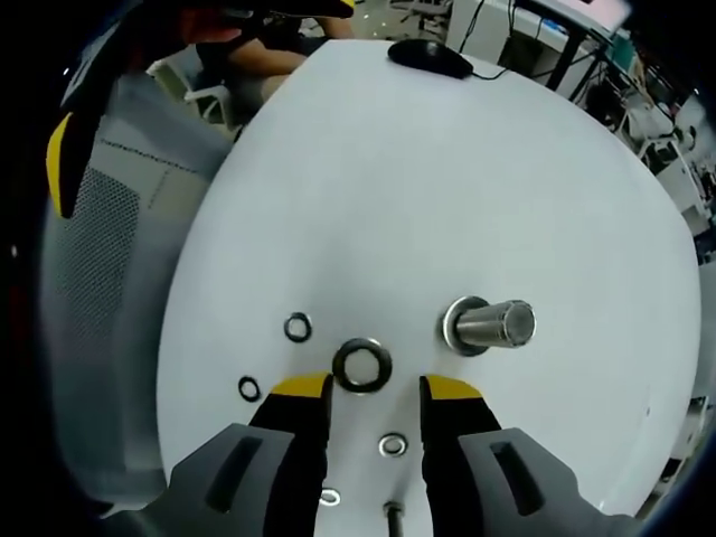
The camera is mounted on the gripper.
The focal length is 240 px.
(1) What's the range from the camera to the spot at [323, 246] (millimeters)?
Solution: Its depth is about 154 mm.
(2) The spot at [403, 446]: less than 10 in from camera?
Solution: yep
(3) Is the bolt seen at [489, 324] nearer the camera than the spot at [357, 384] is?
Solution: yep
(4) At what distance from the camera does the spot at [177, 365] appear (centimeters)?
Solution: Its depth is about 13.7 cm.
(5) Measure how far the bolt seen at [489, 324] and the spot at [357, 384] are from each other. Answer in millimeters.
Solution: Roughly 86 mm in a straight line.
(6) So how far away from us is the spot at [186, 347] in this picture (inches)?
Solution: Around 5.5 in.
